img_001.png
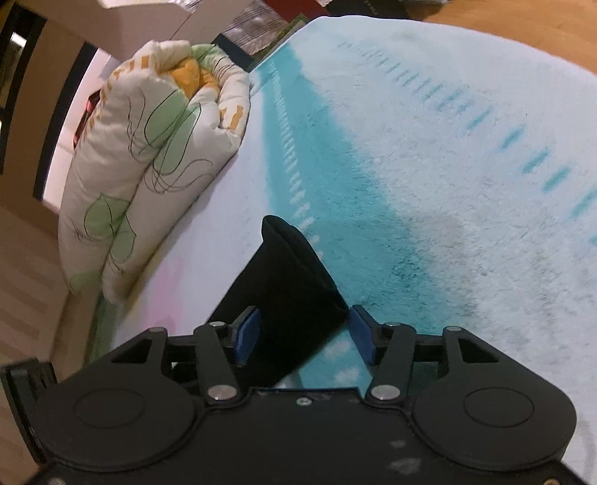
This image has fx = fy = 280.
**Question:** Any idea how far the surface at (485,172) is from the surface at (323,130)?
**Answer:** Approximately 17.4 centimetres

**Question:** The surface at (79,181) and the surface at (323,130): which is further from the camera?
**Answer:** The surface at (79,181)

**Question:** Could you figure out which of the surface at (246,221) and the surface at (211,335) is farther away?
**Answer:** The surface at (246,221)

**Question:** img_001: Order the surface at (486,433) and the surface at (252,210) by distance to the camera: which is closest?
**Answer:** The surface at (486,433)

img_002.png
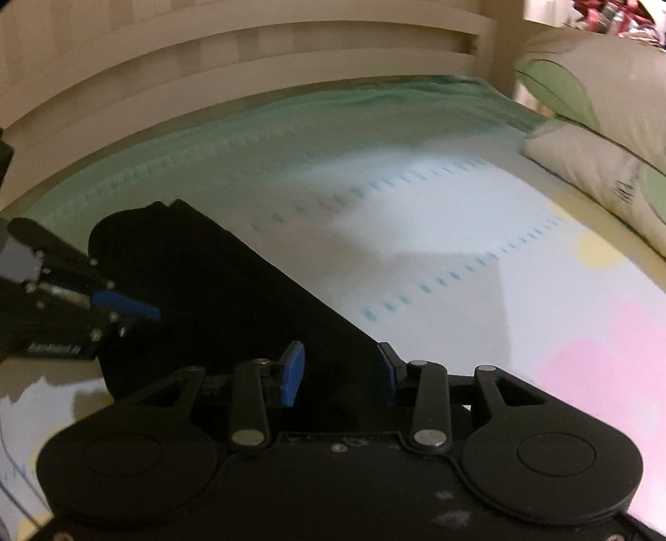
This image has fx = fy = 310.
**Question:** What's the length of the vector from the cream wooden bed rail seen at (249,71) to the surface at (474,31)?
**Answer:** Approximately 67.4 centimetres

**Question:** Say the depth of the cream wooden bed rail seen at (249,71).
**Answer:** Approximately 49.4 centimetres

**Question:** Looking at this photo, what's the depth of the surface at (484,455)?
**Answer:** Approximately 4.8 centimetres

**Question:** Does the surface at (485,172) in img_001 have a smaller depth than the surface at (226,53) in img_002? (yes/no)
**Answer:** Yes

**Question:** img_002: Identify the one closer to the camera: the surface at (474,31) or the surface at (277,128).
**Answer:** The surface at (277,128)

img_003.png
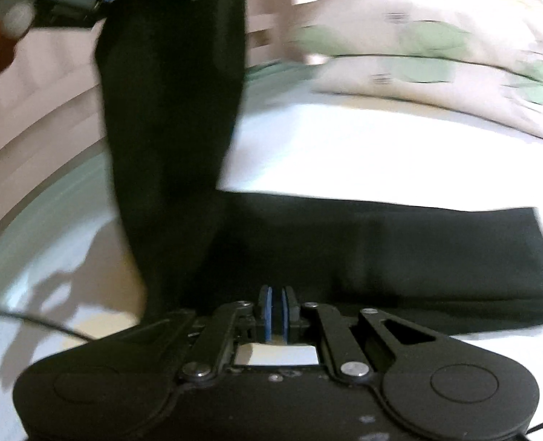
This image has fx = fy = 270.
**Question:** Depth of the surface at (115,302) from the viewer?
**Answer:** Approximately 23.9 centimetres

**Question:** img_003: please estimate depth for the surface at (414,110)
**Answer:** Approximately 45.5 centimetres

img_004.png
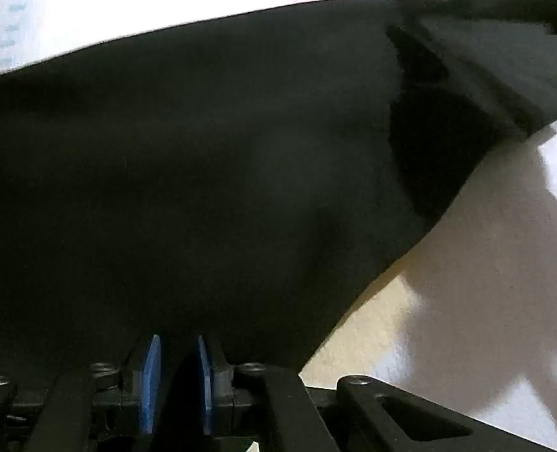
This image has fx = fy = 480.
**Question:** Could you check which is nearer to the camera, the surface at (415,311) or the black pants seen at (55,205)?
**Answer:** The black pants seen at (55,205)

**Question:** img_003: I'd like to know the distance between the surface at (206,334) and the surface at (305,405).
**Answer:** Approximately 3.6 centimetres

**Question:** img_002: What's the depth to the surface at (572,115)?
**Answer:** Approximately 31.5 centimetres

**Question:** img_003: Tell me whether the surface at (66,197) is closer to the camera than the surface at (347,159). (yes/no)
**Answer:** No

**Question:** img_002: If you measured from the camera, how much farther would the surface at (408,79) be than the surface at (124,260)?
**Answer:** Approximately 43.5 centimetres

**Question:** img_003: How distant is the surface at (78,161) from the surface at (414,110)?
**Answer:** Approximately 82.3 centimetres

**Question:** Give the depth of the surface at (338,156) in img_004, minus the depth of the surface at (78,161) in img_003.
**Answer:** -38.4 centimetres

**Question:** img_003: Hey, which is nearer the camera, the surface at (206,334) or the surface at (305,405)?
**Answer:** The surface at (305,405)

